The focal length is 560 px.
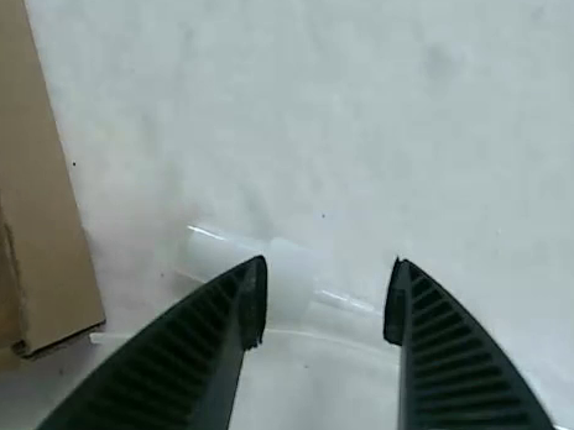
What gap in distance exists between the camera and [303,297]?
0.595 ft

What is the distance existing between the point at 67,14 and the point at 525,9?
6.07 inches

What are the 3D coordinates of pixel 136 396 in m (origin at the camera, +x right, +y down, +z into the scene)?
(-0.025, 0.030, 0.093)

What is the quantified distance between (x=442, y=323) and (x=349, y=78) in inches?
3.97

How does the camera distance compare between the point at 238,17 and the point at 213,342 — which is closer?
the point at 213,342

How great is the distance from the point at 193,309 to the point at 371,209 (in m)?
0.083

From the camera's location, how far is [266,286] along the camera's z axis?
0.468ft

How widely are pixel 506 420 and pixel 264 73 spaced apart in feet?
0.448

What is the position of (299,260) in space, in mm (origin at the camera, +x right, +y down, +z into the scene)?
(4, 15, 182)

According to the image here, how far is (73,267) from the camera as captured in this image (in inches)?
6.78

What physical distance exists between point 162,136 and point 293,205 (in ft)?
0.163

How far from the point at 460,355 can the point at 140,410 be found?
0.057 metres

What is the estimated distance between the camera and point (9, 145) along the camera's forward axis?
156mm

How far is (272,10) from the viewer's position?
19.0cm

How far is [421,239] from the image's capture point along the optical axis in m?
0.181

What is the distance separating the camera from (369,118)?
0.185 m

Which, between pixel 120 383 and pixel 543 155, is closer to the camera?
pixel 120 383

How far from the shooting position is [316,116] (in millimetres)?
186

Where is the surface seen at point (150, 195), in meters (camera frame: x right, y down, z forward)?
(-0.045, -0.006, 0.187)

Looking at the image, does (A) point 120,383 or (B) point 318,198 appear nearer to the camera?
(A) point 120,383

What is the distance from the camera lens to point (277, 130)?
0.186 metres
